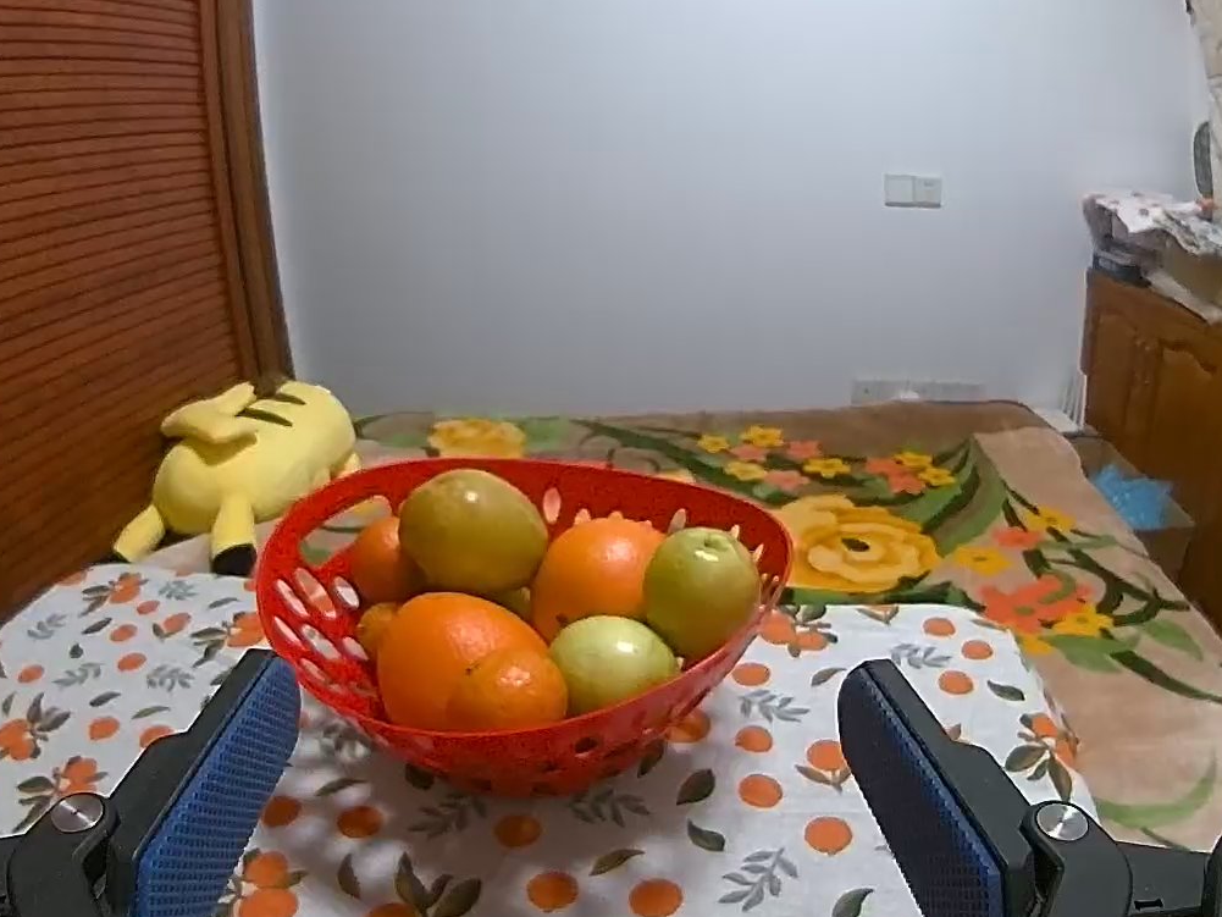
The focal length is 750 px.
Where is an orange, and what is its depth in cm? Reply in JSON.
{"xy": [442, 633], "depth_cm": 31.0}
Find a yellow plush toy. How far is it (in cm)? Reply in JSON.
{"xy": [245, 456], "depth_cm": 105.4}
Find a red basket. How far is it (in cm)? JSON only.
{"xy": [307, 605], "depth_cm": 35.1}
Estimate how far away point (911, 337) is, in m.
2.053
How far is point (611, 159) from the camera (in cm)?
203.1
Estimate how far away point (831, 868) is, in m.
0.263
